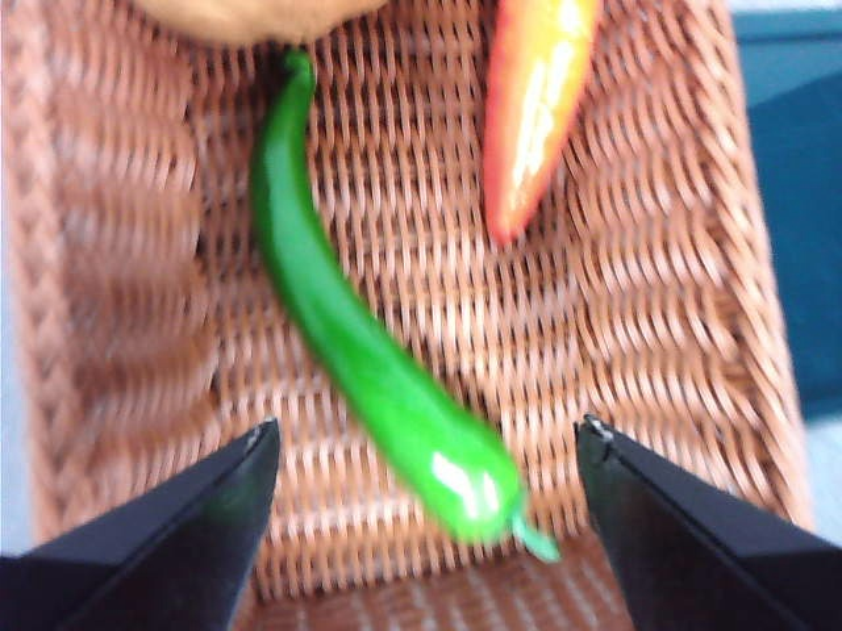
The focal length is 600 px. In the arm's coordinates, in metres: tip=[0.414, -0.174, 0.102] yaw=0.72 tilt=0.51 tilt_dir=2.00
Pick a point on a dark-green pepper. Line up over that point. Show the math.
Dark-green pepper: at (445, 454)
Spot straight below the gripper: (407, 425)
Gap right in the image ≈ 0.011 m
Gap up in the image ≈ -0.008 m
Image right, in the arm's axes = (cos(yaw), sin(yaw)) = (cos(0.72), sin(0.72)) = (0.752, 0.659)
Image up, in the arm's axes = (-sin(yaw), cos(yaw)) = (-0.659, 0.752)
Move = gap right × image right + gap up × image up = 0.011 × (0.752, 0.659) + (-0.008) × (-0.659, 0.752) = (0.014, 0.001) m
Goal = tip + move = (0.414, -0.174) + (0.014, 0.001) = (0.428, -0.173) m
Distance to move = √(0.014² + 0.001²) = 0.014 m
Already lined up (within 0.02 m)? 0.014 < 0.02, so yes
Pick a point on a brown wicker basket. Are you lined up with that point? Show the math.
Brown wicker basket: at (633, 312)
Spot straight below the gripper: (407, 425)
Gap right in the image ≈ 0.082 m
Gap up in the image ≈ 0.037 m
Image right, in the arm's axes = (cos(yaw), sin(yaw)) = (cos(0.72), sin(0.72)) = (0.752, 0.659)
Image up, in the arm's axes = (-sin(yaw), cos(yaw)) = (-0.659, 0.752)
Move = gap right × image right + gap up × image up = 0.082 × (0.752, 0.659) + 0.037 × (-0.659, 0.752) = (0.037, 0.082) m
Goal = tip + move = (0.414, -0.174) + (0.037, 0.082) = (0.451, -0.092) m
Distance to move = √(0.037² + 0.082²) = 0.090 m
Lined up (within 0.02 m)? 0.090 ≥ 0.02, so no
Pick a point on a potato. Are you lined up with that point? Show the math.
Potato: at (217, 20)
Spot straight below the gripper: (407, 425)
Gap right in the image ≈ -0.058 m
Gap up in the image ≈ 0.124 m
Image right, in the arm's axes = (cos(yaw), sin(yaw)) = (cos(0.72), sin(0.72)) = (0.752, 0.659)
Image up, in the arm's axes = (-sin(yaw), cos(yaw)) = (-0.659, 0.752)
Move = gap right × image right + gap up × image up = -0.058 × (0.752, 0.659) + 0.124 × (-0.659, 0.752) = (-0.125, 0.055) m
Goal = tip + move = (0.414, -0.174) + (-0.125, 0.055) = (0.289, -0.119) m
Distance to move = √((-0.125)² + 0.055²) = 0.137 m
Lined up (within 0.02 m)? 0.137 ≥ 0.02, so no
